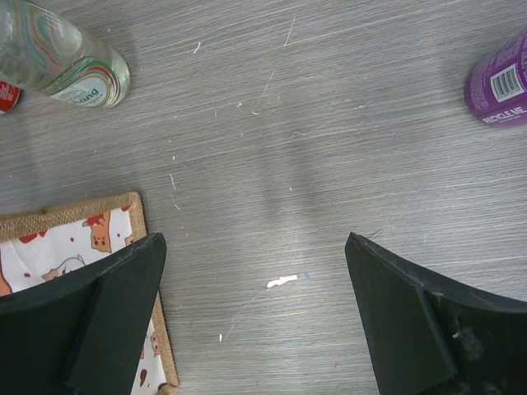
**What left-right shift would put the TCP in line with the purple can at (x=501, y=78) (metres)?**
Probably 0.166 m right.

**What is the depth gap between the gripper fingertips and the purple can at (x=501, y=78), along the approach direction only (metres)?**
Around 0.120 m to go.

